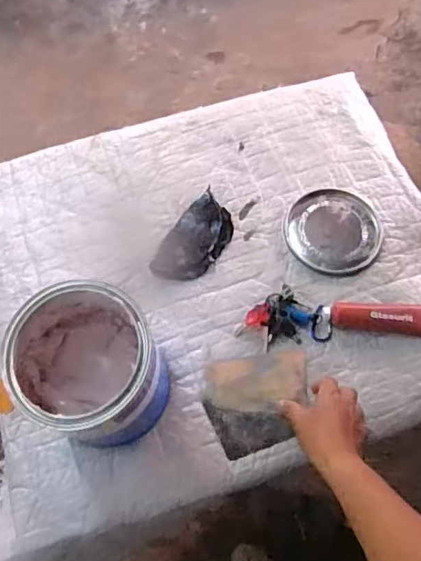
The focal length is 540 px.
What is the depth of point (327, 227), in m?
0.850
